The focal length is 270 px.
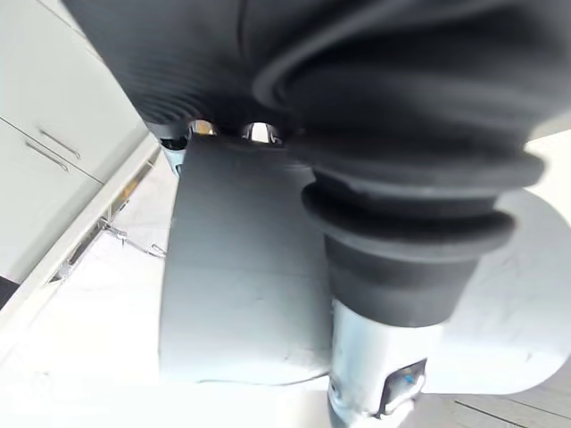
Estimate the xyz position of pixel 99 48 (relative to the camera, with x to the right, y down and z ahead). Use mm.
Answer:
(-47, -42, 65)

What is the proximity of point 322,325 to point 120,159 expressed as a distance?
104.0 centimetres

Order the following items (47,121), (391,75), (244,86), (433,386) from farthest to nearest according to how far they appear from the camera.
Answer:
(47,121), (433,386), (244,86), (391,75)

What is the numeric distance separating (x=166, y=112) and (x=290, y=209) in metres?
0.05

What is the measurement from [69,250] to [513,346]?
1162 millimetres

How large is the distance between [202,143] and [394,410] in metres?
0.09

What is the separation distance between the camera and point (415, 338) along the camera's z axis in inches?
2.59

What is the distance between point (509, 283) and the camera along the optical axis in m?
0.09

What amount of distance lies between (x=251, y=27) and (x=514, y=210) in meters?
0.10

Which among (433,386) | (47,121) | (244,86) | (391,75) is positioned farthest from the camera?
(47,121)

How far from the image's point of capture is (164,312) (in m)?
0.07

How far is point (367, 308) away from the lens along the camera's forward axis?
0.211 feet

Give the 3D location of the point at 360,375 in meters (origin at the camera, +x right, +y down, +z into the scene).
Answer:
(0.017, 0.040, 0.070)

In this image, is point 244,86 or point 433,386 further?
point 433,386

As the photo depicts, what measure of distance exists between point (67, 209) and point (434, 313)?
106.2 cm

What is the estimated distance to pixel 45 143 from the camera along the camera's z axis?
813mm

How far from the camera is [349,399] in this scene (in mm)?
73

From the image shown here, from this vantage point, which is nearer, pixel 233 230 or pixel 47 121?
pixel 233 230

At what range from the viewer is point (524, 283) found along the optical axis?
86mm

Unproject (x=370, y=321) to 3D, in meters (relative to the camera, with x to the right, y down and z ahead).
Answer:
(0.018, 0.024, 0.065)

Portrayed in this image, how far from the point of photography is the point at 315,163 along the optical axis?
0.196 ft

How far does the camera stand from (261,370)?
0.08 meters
